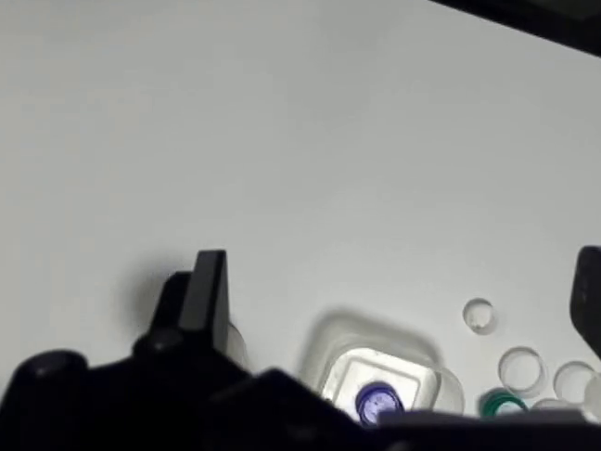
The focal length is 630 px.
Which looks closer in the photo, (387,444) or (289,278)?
(387,444)

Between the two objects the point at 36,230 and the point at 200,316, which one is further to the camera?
the point at 36,230

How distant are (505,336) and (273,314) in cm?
20.7

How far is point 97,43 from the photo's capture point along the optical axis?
0.53m

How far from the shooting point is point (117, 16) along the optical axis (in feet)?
1.74

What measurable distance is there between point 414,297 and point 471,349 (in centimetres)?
7.0

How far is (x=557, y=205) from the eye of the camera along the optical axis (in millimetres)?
569

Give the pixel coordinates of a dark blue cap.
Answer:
(379,402)

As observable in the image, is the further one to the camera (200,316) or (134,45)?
(134,45)

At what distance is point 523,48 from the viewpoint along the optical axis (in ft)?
1.83

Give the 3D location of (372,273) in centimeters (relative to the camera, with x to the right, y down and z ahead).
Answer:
(6.3, 4.2, 56.3)

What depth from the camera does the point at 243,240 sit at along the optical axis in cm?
55.3

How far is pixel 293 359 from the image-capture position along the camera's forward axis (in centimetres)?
56.5

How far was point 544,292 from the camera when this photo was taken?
57.5 centimetres

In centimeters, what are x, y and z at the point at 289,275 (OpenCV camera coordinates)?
(-1.0, 4.3, 55.8)

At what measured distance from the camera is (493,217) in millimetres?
566

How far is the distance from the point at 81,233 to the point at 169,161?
9.8cm

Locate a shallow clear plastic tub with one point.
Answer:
(343, 373)

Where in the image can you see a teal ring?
[493,401]

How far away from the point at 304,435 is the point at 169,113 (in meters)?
0.48
